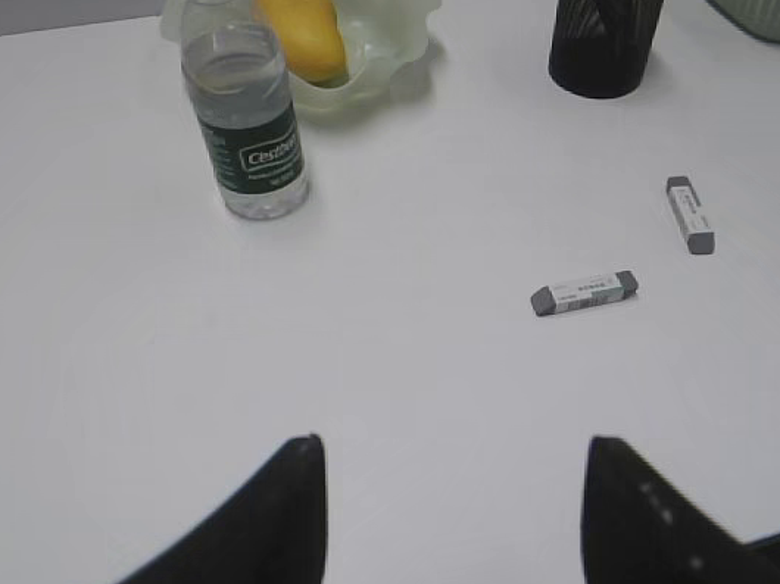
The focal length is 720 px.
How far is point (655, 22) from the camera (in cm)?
54.6
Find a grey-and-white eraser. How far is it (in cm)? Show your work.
Position in the image: (602, 290)
Edge pixels: (531, 304), (638, 282)
Span in the image = sqrt((638 - 531)^2 + (304 - 282)^2) = 109 px
True span: about 6.7 cm
Distance = focal length * true span / span in the image = 720 * 6.7 / 109 = 44.3 cm
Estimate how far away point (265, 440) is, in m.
0.379
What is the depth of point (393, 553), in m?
0.343
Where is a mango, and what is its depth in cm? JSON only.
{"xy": [298, 8], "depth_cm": 55.9}
